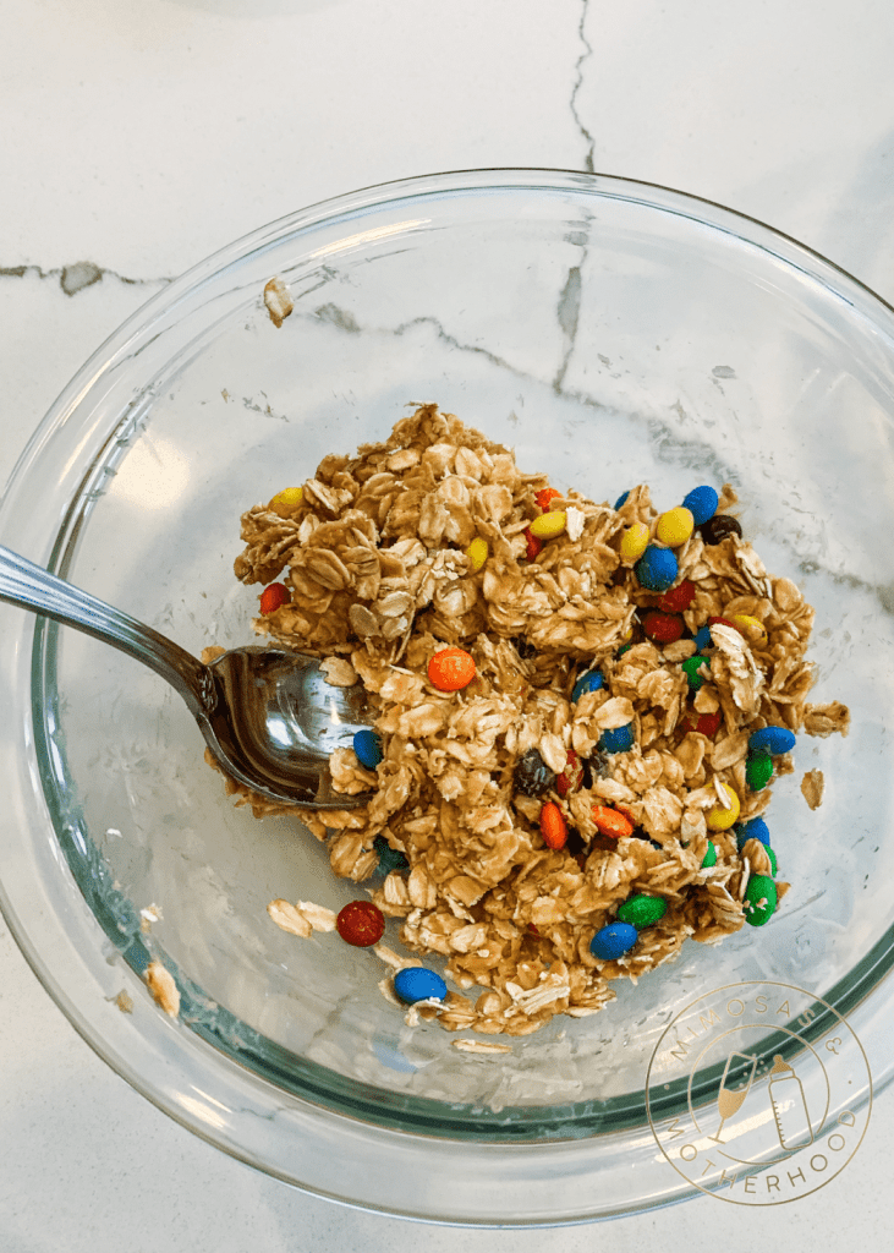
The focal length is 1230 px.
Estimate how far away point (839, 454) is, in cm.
27.8
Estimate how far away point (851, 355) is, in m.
0.276
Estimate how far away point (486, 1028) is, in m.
0.252
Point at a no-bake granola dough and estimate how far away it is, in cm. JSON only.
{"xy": [519, 706], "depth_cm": 26.2}
